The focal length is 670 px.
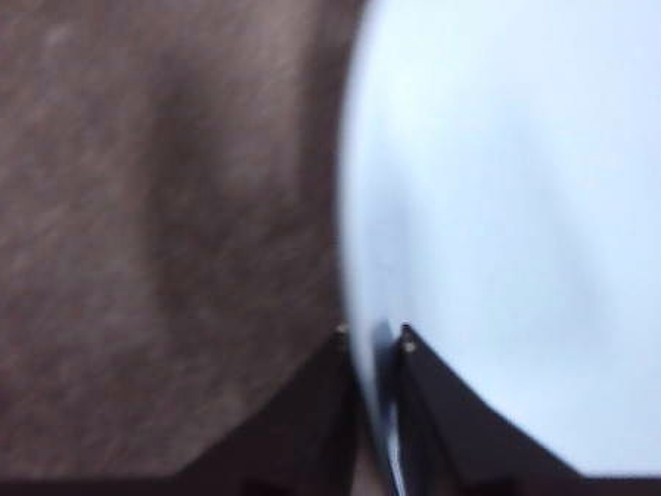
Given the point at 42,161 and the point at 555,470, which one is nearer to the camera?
the point at 555,470

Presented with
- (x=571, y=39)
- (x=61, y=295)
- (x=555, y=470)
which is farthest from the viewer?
(x=571, y=39)

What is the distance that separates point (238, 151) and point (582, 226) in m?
0.082

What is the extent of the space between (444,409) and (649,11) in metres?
0.124

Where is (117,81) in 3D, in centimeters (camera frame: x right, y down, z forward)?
(-4.4, -3.4, 14.1)

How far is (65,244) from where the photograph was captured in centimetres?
13.6

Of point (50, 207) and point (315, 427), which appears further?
point (50, 207)

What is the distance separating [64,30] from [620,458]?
152 millimetres

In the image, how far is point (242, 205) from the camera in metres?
0.144

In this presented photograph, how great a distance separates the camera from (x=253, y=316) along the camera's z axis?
0.143 metres

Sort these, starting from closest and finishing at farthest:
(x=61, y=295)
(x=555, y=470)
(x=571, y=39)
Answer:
1. (x=555, y=470)
2. (x=61, y=295)
3. (x=571, y=39)

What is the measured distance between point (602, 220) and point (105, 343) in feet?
0.375

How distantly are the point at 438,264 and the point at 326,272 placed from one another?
0.025 metres

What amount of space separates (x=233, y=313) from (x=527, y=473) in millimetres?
77

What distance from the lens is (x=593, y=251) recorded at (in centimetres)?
15.7

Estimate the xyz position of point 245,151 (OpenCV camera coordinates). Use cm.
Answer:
(-1.8, -2.1, 14.5)

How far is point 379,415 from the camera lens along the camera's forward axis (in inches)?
5.08

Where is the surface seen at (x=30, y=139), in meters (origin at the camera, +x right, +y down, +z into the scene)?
(-0.059, -0.022, 0.136)

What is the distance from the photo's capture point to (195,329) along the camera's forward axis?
140mm

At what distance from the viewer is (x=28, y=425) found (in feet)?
0.432

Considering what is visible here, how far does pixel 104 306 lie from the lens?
0.136 m

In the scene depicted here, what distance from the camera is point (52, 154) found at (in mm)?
137

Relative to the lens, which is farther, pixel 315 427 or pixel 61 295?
pixel 61 295
